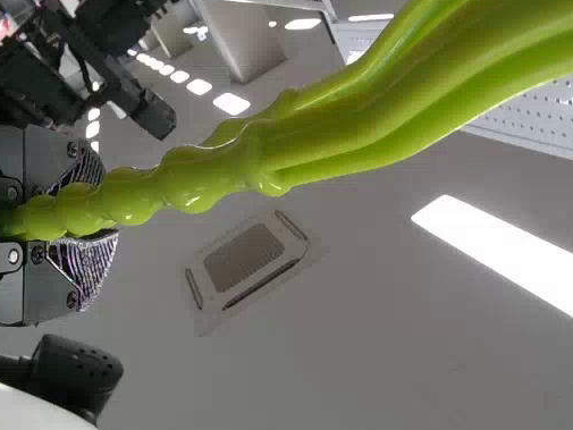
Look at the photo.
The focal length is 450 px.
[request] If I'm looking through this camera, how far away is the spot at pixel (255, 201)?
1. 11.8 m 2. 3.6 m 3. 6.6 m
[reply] 2.
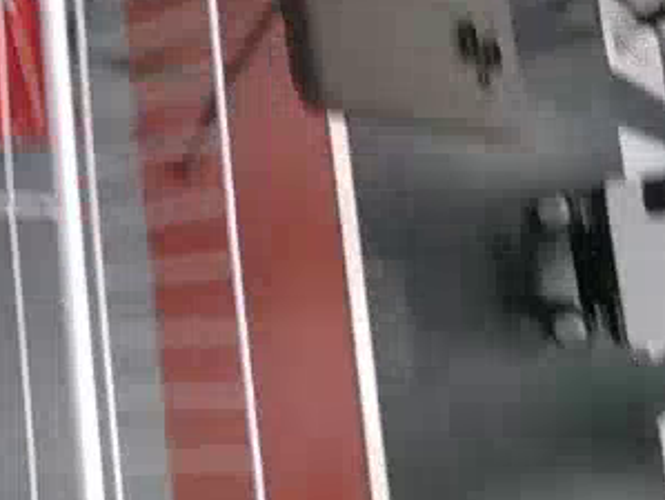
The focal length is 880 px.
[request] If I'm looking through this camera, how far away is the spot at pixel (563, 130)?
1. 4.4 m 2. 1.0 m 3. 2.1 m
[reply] 1.
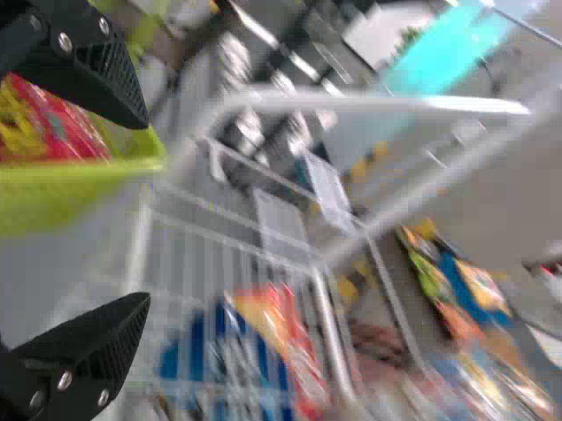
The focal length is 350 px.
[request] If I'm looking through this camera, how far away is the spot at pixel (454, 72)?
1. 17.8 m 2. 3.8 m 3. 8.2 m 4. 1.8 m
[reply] 4.
